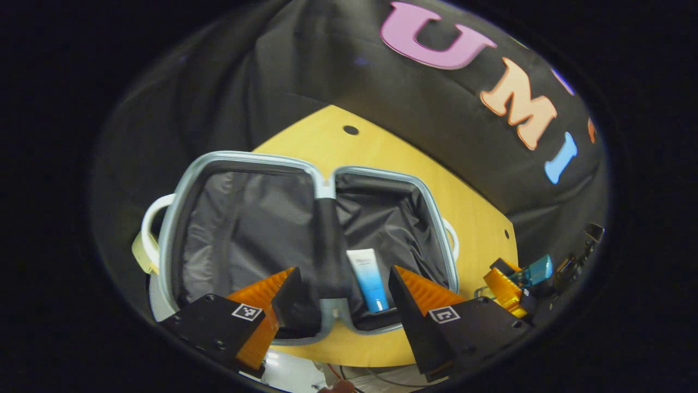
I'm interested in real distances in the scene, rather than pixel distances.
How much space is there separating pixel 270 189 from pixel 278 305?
0.676ft

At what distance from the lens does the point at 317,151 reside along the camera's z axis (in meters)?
0.404

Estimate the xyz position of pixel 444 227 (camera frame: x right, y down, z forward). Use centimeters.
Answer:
(18.0, 6.0, 29.0)

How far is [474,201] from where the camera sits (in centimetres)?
55.9

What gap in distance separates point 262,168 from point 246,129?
0.595 meters

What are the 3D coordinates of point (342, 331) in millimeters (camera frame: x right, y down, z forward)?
(-10, 209, 177)

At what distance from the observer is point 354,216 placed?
12.05 inches

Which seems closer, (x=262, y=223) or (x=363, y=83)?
(x=262, y=223)

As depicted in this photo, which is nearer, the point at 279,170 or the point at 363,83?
the point at 279,170

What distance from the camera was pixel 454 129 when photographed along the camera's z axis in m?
0.457

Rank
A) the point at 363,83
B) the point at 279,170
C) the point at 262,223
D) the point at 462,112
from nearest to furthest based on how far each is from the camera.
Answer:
the point at 262,223, the point at 279,170, the point at 462,112, the point at 363,83

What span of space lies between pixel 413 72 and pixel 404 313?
1.962ft

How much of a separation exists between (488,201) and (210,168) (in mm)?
948

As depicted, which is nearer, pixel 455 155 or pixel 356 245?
pixel 356 245

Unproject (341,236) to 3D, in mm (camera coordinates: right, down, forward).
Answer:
(-10, 55, 222)

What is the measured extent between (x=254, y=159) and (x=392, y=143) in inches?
18.15

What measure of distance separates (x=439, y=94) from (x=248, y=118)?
0.757 meters

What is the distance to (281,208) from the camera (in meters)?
0.235

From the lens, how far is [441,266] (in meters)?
0.265

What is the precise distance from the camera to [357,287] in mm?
230

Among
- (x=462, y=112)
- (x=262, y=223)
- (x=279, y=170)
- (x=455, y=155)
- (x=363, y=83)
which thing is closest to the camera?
(x=262, y=223)

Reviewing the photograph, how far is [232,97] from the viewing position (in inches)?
18.00

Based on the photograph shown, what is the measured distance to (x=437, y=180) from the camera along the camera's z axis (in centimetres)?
52.7
